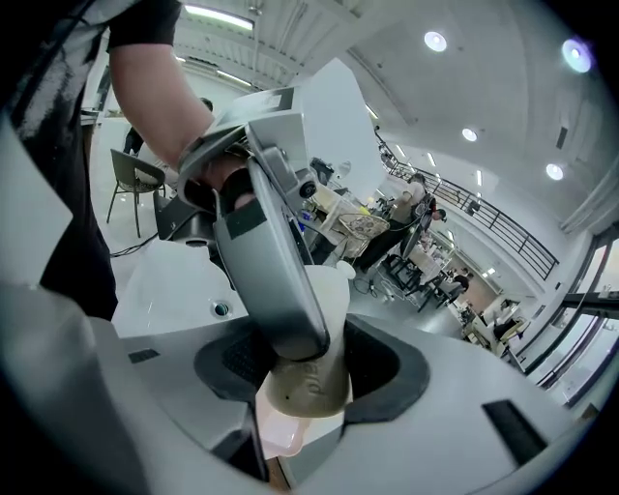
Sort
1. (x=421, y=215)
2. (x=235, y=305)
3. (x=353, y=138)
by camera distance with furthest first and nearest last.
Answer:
(x=353, y=138) > (x=421, y=215) > (x=235, y=305)

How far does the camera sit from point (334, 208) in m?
1.342

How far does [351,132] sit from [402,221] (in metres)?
3.263

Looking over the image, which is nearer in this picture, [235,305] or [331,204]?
[235,305]

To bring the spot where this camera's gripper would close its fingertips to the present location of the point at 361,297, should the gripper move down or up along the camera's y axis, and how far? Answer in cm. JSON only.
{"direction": "down", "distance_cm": 51.4}

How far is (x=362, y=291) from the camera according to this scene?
153.0cm

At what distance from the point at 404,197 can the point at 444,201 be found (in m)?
4.799

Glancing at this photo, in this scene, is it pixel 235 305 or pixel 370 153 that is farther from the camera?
pixel 370 153

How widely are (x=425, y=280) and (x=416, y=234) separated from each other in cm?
96.5

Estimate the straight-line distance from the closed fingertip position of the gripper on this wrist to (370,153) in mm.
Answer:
5267

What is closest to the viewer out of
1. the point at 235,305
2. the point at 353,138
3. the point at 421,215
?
the point at 235,305

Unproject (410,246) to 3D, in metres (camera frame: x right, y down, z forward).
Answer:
(1.085, 0.036, 1.425)

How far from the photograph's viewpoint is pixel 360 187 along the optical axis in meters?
4.741

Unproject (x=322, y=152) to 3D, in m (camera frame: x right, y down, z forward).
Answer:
(0.281, -2.262, 3.318)

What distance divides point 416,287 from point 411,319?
25.27 inches

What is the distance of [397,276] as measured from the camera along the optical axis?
100.73 inches

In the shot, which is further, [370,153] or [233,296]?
[370,153]

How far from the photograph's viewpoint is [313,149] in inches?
124.14

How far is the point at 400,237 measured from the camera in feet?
5.076

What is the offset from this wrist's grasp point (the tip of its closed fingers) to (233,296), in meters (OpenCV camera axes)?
(-0.218, 0.103, 0.276)

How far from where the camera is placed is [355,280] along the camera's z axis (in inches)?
64.27

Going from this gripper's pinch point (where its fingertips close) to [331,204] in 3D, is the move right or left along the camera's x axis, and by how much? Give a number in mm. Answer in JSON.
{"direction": "right", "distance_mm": 201}

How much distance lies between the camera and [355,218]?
1.267m

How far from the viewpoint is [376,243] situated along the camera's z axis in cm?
167.0

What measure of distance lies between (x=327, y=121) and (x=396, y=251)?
10.500 feet

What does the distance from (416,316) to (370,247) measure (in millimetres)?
1305

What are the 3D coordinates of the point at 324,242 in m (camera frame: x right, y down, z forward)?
(0.027, -0.001, 0.297)
